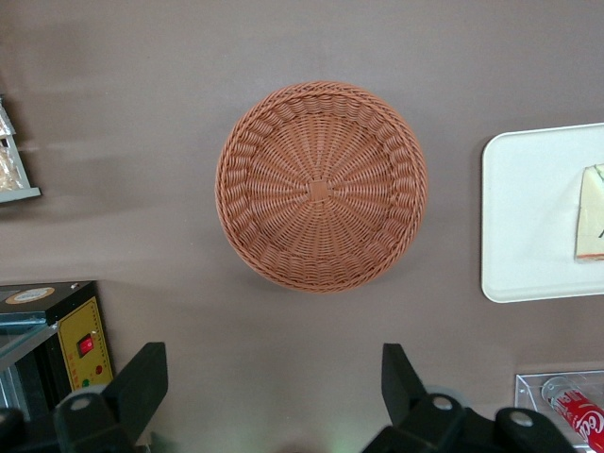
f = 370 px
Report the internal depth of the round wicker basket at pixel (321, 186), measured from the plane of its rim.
about 4.6 cm

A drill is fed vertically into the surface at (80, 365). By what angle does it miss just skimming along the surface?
about 1 degree

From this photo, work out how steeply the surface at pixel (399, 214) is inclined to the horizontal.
about 55 degrees

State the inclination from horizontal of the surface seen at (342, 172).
about 1 degree

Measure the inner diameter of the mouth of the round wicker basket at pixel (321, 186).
about 27.5 cm

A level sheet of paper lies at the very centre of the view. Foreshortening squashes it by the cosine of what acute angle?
about 12 degrees

